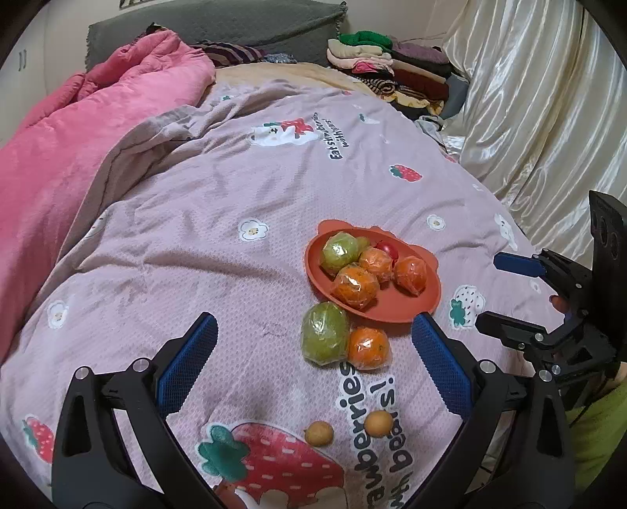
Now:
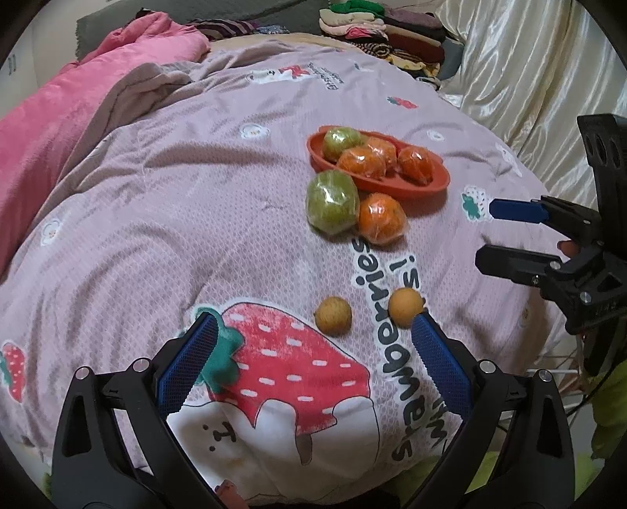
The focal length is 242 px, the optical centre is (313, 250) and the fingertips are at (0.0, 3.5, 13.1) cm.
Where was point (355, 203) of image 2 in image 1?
[345, 343]
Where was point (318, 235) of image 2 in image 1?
[311, 364]
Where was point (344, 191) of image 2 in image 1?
[336, 332]
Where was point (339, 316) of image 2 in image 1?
[323, 437]
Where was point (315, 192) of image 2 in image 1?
[310, 330]
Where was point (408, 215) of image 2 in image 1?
[394, 337]
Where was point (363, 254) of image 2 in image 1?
[349, 377]
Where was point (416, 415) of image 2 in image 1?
[377, 498]
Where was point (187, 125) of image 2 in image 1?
[184, 217]
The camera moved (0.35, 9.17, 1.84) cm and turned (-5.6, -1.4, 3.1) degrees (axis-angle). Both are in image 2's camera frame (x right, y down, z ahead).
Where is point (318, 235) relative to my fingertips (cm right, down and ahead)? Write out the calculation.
Same point in image 1: (311, 364)
Lens distortion: too large to triangulate
Depth: about 18.7 cm
Right of the camera = (x - centre x) * depth / focal length = (318 - 313) * 18.7 / 242 = 0.4 cm
Down from the camera = (y - centre y) * depth / focal length = (235 - 250) * 18.7 / 242 = -1.2 cm
From the fingertips = (right, down, depth) - fingertips = (0.4, -1.2, 18.7) - (0.0, 3.5, 13.1) = (0.4, -4.7, 5.6) cm
Between the fingers? no
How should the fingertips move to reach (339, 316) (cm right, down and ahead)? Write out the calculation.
Same point in image 1: (323, 437)
Lens distortion: too large to triangulate
Depth: about 14.4 cm
Right of the camera: about 1.6 cm
Down from the camera: about 4.1 cm
From the fingertips = (right, down, depth) - fingertips = (1.6, 4.1, 14.4) - (0.0, 3.5, 13.1) = (1.6, 0.6, 1.3) cm
Between the fingers? maybe
